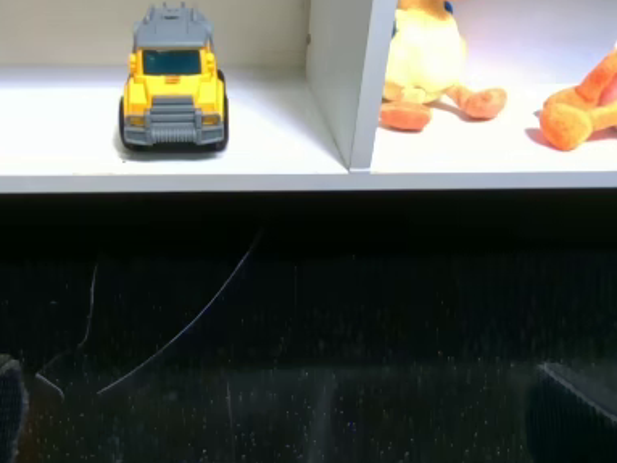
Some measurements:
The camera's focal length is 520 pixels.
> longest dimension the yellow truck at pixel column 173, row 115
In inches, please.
Around 3.3 inches, longest side.
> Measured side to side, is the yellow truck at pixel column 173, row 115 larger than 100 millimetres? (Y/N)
N
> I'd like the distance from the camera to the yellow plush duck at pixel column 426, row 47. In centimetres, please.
Close to 33.6 centimetres.
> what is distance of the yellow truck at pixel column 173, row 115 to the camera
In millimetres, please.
Roughly 282 millimetres from the viewpoint.
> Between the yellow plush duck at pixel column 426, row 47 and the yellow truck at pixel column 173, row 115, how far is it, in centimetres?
approx 17.5 centimetres
